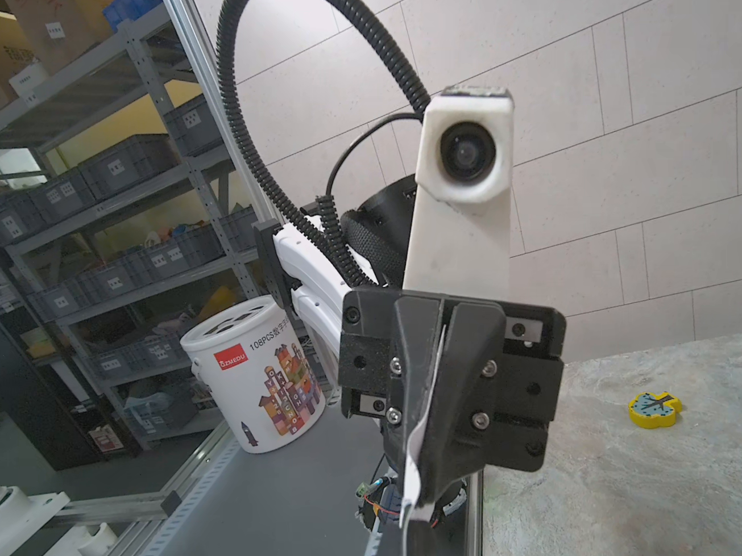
What's the range from the camera to the sheet at (414,462)? Answer: About 4.6 inches.
Give me the side offset to the sheet at (414,462), measured from the fingertips. Answer: Right 0.1 inches.
